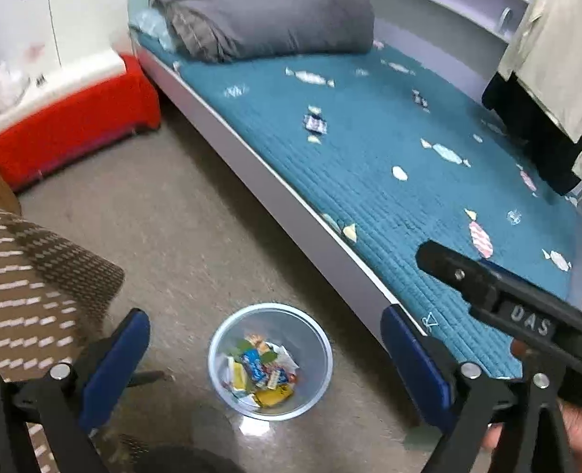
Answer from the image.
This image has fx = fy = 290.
### What depth does the camera see the surface at (204, 58) at? Tell me briefly.
Roughly 31.5 inches.

### how far between the surface at (194, 195) and the surface at (211, 76)
Tell me briefly.
It comes to 17.8 inches.

### Please tell me whether the surface at (338, 349) or the surface at (27, 336) is farther from the camera. Tell me briefly.
The surface at (338, 349) is further.

### How far does the camera sit from the surface at (211, 76)? Tell me briefly.
Roughly 30.7 inches.

### If you measured straight from the surface at (204, 58) to the surface at (27, 336) with a ruler, what would you get? Tell me briefly.
My estimate is 38.0 inches.

### What's farther from the viewpoint: the surface at (194, 195) or the surface at (244, 77)? Tell me briefly.
The surface at (194, 195) is the more distant one.

